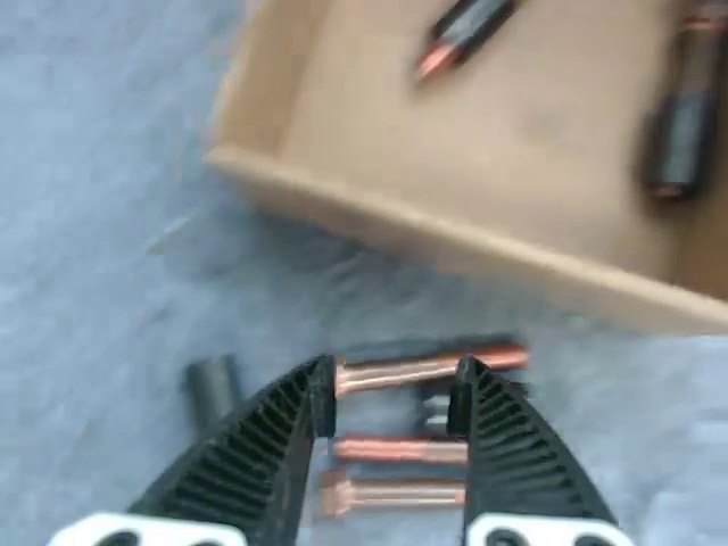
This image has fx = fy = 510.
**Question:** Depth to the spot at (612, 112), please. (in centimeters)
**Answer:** It's about 19.5 cm away.

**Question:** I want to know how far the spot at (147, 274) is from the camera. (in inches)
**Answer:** It's roughly 7.5 in from the lens.

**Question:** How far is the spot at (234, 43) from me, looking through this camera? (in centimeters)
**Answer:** It's roughly 20.5 cm from the lens.

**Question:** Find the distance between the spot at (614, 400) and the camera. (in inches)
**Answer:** I'd say 7.1 in.

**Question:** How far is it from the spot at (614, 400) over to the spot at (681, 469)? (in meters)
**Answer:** About 0.031 m.

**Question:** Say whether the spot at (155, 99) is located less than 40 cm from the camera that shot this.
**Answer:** yes

